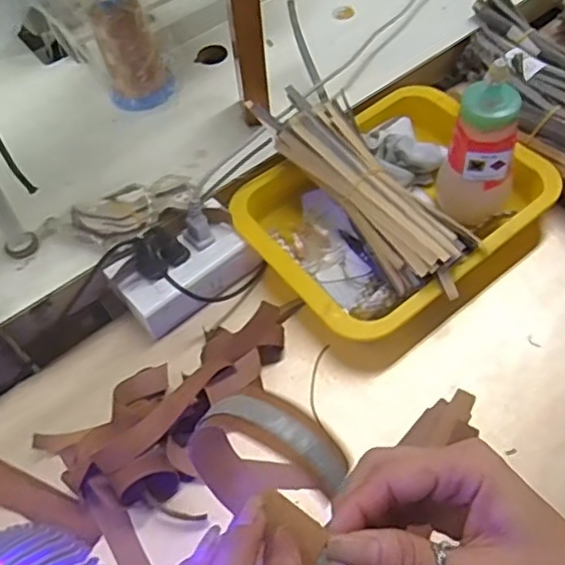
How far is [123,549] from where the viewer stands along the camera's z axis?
45.7 cm

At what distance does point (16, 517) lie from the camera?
0.477 m

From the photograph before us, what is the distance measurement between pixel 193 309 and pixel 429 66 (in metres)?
0.386

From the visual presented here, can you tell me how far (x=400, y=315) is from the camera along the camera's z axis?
49.2 centimetres

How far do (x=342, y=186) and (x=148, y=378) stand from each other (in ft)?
0.735

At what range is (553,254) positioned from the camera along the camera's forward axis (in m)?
0.556

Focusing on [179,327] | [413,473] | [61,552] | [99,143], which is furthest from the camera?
[99,143]

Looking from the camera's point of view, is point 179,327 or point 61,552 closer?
point 61,552

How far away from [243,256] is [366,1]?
378mm

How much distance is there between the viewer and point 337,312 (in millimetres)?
500

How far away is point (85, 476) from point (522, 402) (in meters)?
0.328

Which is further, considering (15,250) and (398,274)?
(15,250)

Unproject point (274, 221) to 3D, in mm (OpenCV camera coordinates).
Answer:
(-7, -57, 593)

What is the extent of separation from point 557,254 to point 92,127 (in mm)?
465

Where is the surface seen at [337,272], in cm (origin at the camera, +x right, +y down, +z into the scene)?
(4.9, -0.9, 56.5)

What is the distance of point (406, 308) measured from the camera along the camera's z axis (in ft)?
1.624

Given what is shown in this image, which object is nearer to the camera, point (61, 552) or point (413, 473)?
point (61, 552)

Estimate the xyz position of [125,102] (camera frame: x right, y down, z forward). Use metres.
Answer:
(-0.164, -0.189, 0.669)

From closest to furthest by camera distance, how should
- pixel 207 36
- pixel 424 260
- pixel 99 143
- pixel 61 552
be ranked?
1. pixel 61 552
2. pixel 424 260
3. pixel 99 143
4. pixel 207 36

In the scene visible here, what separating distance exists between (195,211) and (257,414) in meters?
0.344

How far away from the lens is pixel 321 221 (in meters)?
0.591

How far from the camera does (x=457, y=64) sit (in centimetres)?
70.0

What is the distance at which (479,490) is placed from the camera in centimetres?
26.7
